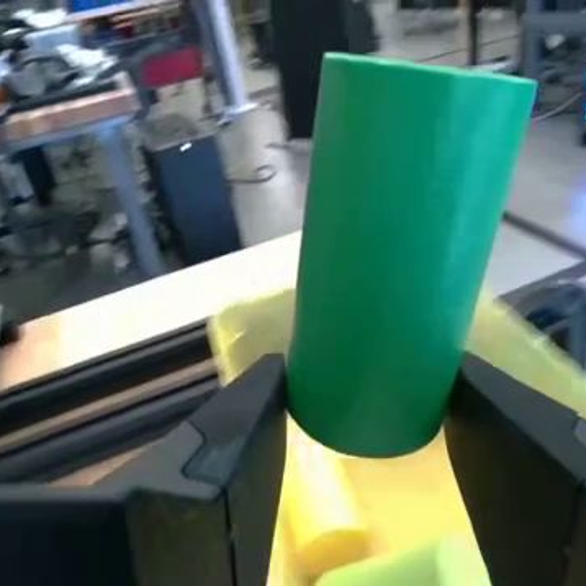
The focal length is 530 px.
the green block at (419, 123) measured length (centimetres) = 6
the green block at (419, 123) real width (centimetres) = 3
